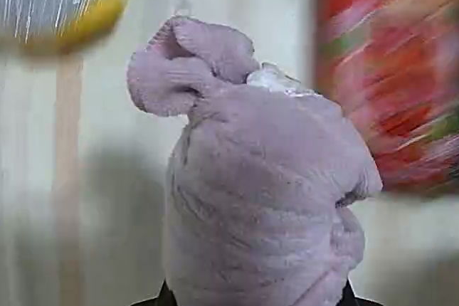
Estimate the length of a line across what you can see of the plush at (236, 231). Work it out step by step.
Real size ≈ 4.3 cm
Edge pixels: (163, 243), (352, 212)
Size in the image = √((352 - 163)² + (243 - 212)²) = 192 px
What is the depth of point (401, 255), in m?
0.22
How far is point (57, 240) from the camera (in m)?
0.20
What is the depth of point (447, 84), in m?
0.19
